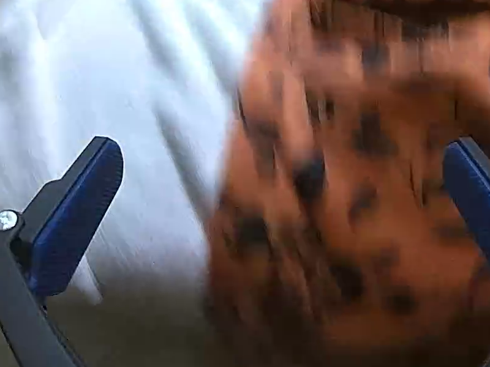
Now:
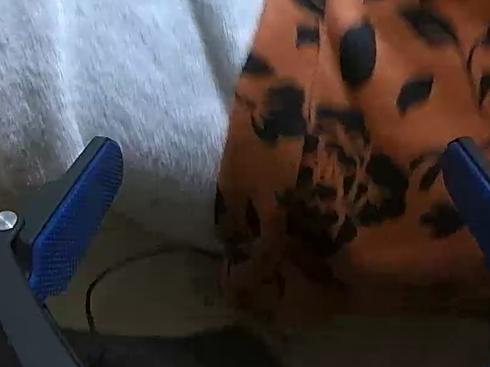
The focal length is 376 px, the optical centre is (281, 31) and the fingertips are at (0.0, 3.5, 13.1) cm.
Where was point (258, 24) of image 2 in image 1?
[226, 161]
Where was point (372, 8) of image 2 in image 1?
[320, 136]
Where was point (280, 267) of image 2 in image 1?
[264, 346]
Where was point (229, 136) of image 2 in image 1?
[212, 259]
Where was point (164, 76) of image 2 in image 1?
[152, 209]
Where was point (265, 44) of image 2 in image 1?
[233, 179]
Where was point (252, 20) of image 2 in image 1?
[220, 158]
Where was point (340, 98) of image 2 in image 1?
[299, 219]
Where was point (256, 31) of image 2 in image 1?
[225, 167]
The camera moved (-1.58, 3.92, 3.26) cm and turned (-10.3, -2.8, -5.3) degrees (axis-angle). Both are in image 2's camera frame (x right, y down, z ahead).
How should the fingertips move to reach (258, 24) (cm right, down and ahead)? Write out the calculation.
Match in image 1: (226, 161)
Lens distortion: too large to triangulate
Depth by eye ≈ 20.6 cm
Right of the camera = (x − centre x) × depth / focal length = (258 − 281) × 20.6 / 376 = -1.3 cm
Down from the camera = (y − centre y) × depth / focal length = (24 − 31) × 20.6 / 376 = -0.4 cm
Offset = (right, down, depth) − fingertips = (-1.3, -0.4, 20.6) − (0.0, 3.5, 13.1) = (-1.3, -3.9, 7.5) cm
If I closed now, would that point be between the fingertips? no
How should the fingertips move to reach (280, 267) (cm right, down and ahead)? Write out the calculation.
Match in image 1: (264, 346)
Lens distortion: too large to triangulate
Depth by eye ≈ 18.5 cm
Right of the camera ≈ -0.1 cm
Down from the camera ≈ 13.5 cm
Offset = (right, down, depth) − fingertips = (-0.1, 13.5, 18.5) − (0.0, 3.5, 13.1) = (-0.1, 10.0, 5.4) cm
If I closed now, would that point be between the fingertips? no
